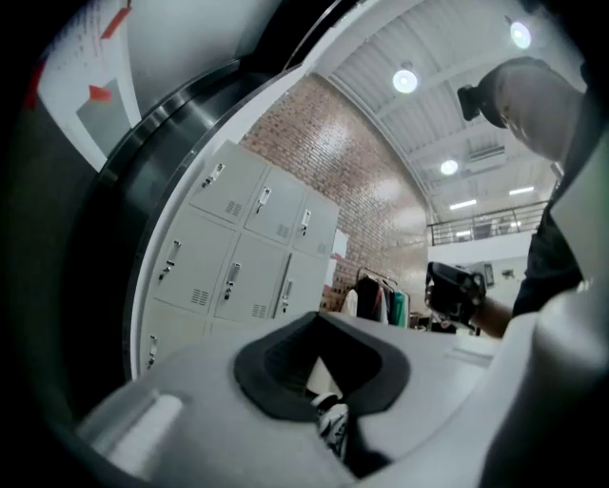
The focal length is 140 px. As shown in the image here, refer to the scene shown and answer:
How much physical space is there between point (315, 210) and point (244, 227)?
1.550ft

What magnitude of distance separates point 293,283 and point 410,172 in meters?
4.995

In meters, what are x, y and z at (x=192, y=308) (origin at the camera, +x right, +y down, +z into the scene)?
(-0.508, 0.287, 0.501)

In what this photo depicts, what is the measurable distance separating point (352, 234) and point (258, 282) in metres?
1.346

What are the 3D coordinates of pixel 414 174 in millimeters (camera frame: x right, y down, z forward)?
(3394, -2180, 3701)

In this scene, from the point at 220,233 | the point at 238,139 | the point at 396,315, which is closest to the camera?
the point at 220,233

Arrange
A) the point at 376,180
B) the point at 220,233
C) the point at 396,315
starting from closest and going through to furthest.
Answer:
the point at 220,233
the point at 396,315
the point at 376,180

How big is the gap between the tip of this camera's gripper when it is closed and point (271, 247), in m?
0.668

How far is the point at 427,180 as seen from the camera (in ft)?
12.651

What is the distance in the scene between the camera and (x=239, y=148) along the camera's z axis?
27.43 inches

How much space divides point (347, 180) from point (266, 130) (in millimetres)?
1175

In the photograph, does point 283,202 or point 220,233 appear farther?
point 283,202

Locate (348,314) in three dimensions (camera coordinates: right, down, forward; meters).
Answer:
(0.356, 0.617, 1.151)

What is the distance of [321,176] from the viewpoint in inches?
61.44

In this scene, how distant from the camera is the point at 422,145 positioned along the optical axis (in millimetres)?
3026

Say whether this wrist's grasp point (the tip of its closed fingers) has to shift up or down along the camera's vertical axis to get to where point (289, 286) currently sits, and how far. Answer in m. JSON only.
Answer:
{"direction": "down", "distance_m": 0.184}

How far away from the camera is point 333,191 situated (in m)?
1.634

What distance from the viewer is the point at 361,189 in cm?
195.8

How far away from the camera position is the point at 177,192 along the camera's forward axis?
51.5 centimetres

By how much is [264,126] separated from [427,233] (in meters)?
5.101

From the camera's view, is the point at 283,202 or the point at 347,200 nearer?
the point at 283,202

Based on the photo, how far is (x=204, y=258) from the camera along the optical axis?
1.842ft

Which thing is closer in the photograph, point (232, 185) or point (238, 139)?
point (232, 185)

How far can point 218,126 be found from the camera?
1.648 ft

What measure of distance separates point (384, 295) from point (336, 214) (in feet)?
2.977

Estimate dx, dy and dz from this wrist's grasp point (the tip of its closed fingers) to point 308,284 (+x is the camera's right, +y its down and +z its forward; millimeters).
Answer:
(-2, 192, 724)

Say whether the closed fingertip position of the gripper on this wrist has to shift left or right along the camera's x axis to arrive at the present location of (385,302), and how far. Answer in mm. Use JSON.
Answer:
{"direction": "right", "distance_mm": 731}
